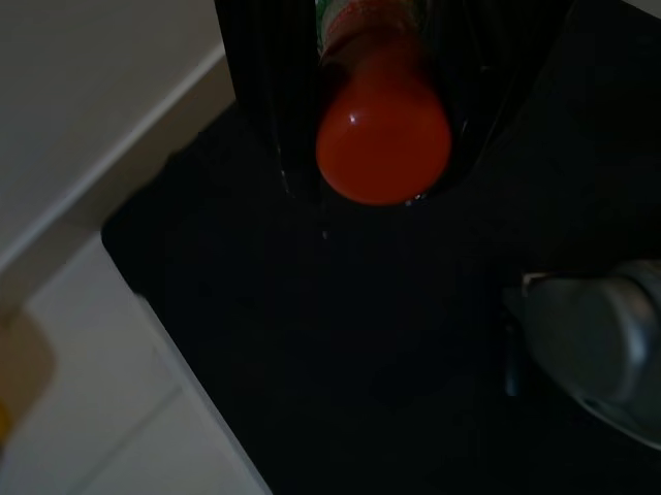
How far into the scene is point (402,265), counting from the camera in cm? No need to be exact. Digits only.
34

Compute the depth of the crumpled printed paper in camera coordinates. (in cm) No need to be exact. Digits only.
No crumpled printed paper visible

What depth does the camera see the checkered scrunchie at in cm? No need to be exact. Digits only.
No checkered scrunchie visible

